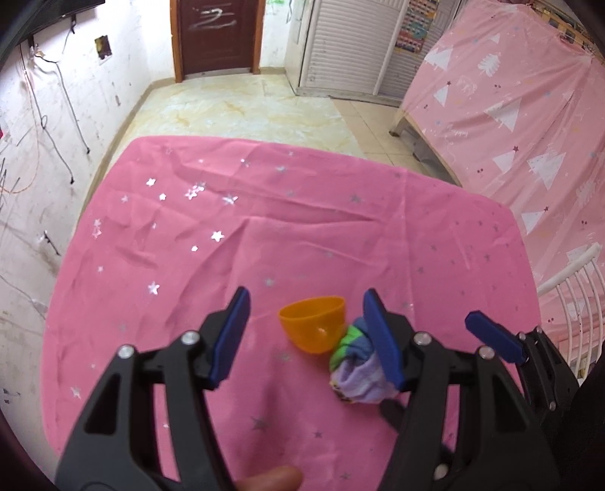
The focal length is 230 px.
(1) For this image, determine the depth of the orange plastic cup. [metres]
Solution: 0.124
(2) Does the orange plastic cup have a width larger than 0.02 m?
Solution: yes
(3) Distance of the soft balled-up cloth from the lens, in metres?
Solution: 0.111
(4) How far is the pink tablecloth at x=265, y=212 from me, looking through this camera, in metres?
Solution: 0.200
